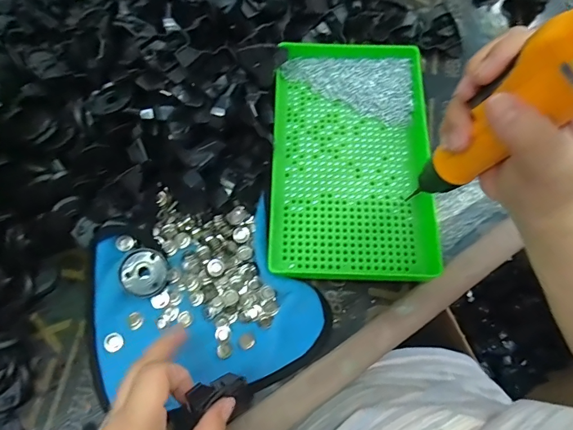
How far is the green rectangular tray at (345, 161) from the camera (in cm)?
38.3
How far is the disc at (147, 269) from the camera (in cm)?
35.1
